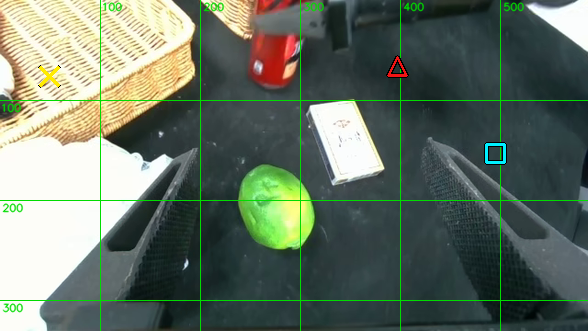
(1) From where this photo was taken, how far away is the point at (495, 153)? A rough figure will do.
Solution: ~42 centimeters.
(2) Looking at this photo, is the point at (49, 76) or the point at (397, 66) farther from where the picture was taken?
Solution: The point at (397, 66).
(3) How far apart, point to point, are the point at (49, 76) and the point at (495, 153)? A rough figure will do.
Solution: ~55 centimeters.
